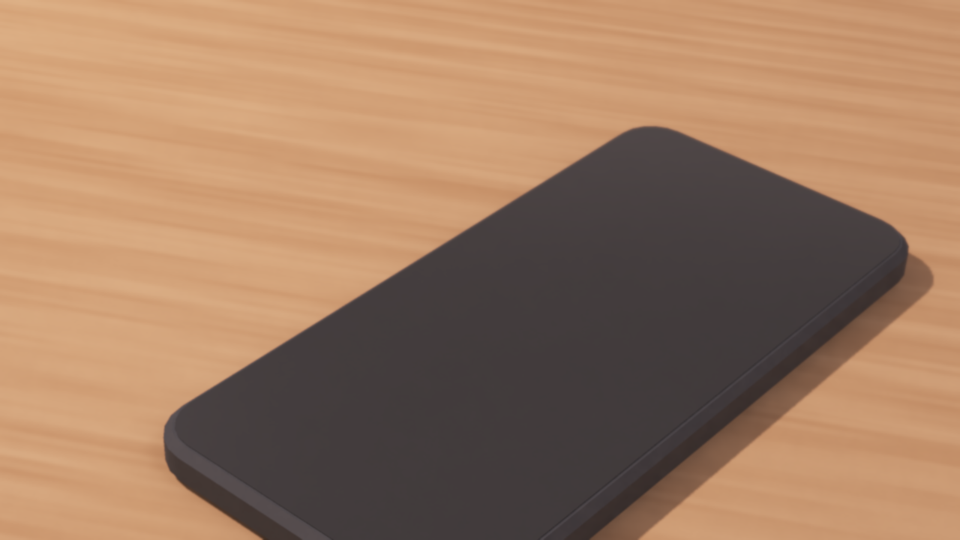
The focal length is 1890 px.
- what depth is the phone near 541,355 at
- Maybe 34.1 cm.
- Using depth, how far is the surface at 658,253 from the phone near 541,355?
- Somewhere around 4.1 cm.
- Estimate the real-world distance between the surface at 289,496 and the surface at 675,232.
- I get 10.6 cm.
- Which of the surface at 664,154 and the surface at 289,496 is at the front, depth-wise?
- the surface at 289,496
